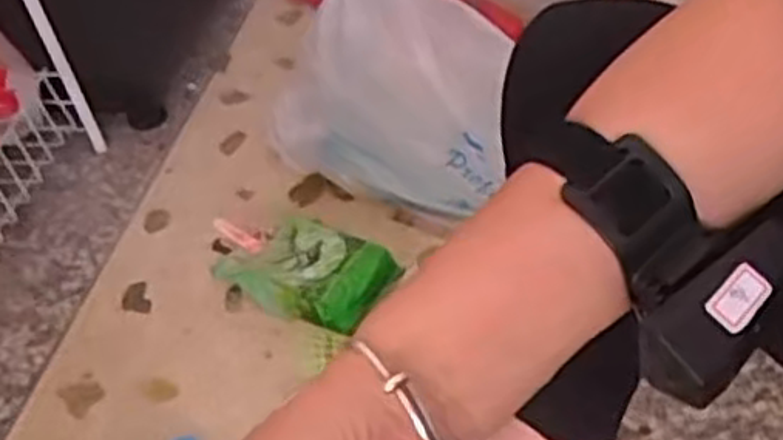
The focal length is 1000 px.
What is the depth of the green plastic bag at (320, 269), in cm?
94.0
